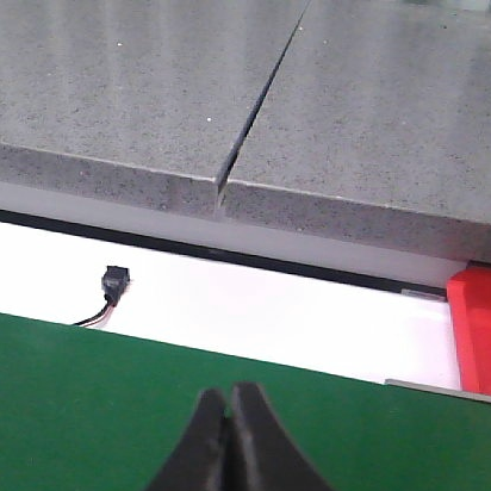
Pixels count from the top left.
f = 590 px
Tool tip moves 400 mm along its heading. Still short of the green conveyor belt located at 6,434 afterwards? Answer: No.
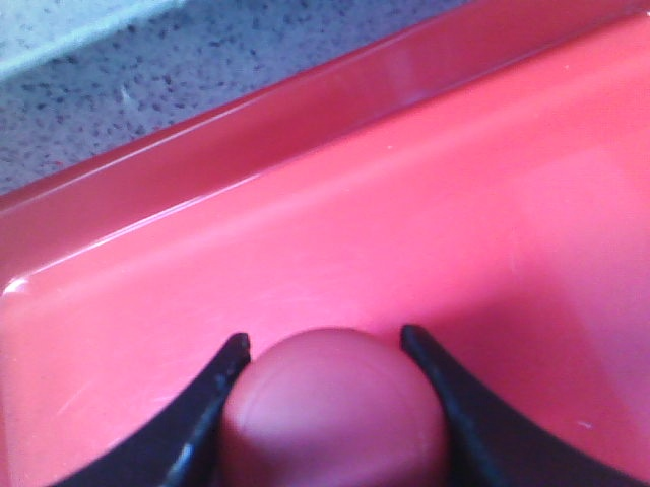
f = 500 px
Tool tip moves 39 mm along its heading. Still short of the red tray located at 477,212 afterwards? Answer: Yes.
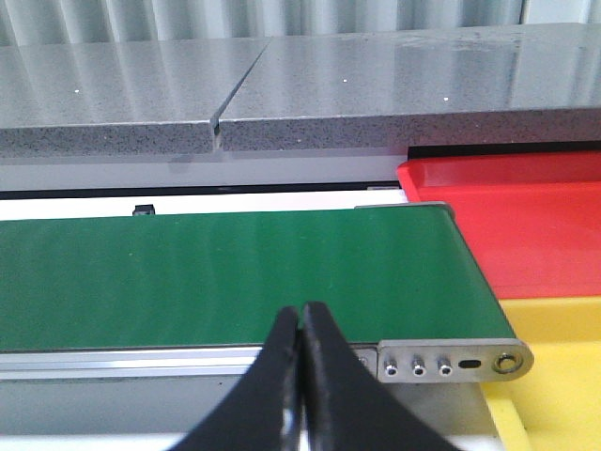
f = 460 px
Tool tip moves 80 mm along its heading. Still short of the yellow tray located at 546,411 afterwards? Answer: Yes.
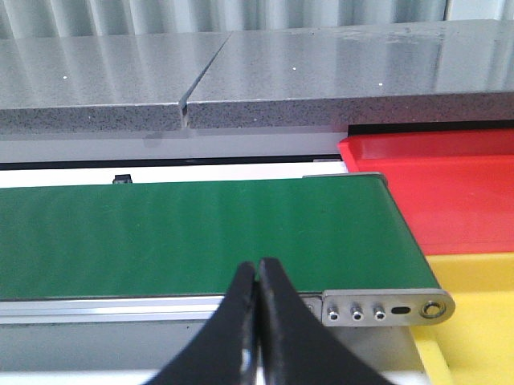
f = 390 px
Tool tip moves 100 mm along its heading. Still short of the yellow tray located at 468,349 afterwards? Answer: Yes.
